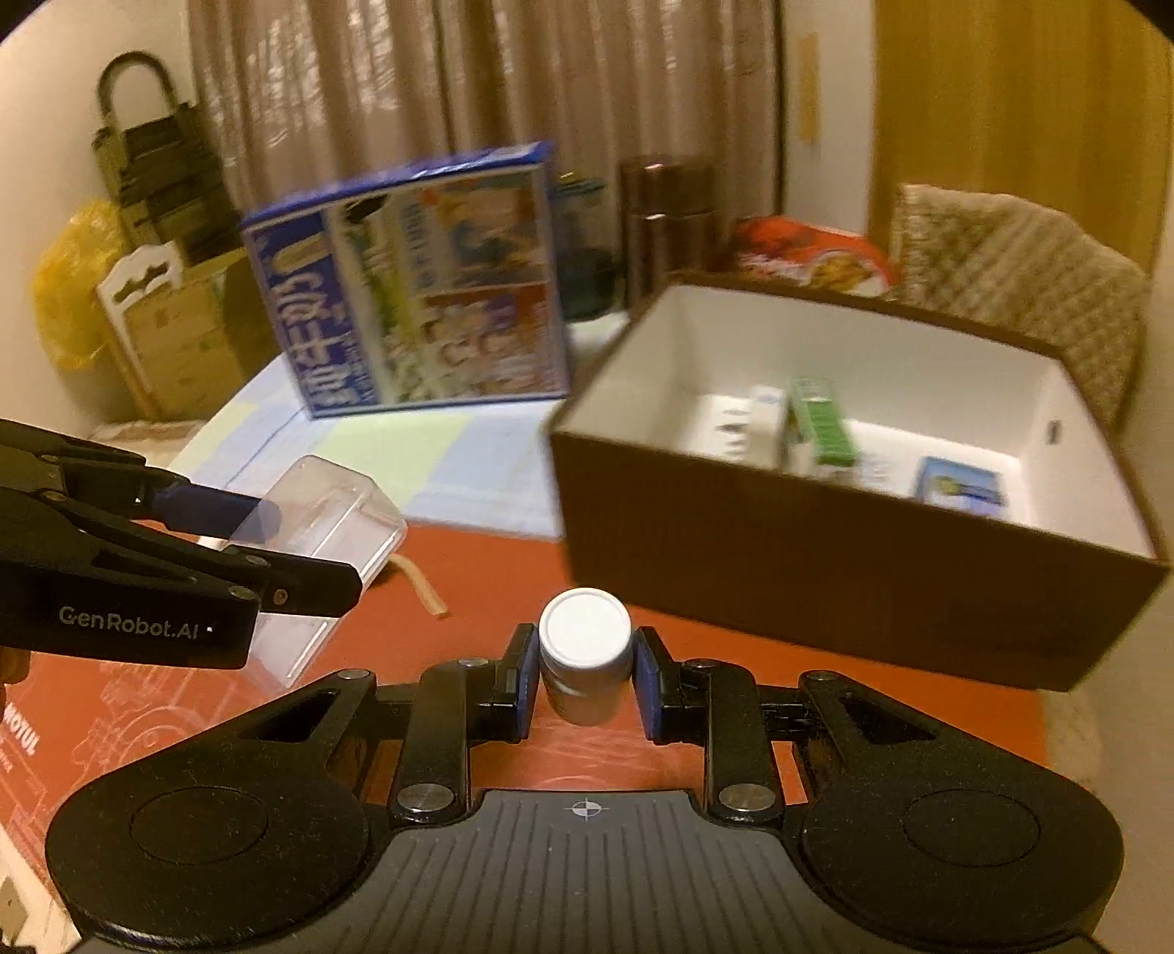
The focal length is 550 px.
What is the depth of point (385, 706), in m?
0.086
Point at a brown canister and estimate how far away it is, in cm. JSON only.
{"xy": [666, 194], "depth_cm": 48.5}
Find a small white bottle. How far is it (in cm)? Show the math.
Position in the image: (585, 627)
Edges: (540, 656), (632, 656)
Span in the image = 632 − 540 = 92 px
True span ≈ 2.1 cm
Distance = focal length × true span / span in the image = 550 × 2.1 / 92 = 12.6 cm
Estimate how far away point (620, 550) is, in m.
0.297
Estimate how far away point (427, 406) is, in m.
0.506
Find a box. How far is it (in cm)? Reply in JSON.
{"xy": [1025, 597], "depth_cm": 20.1}
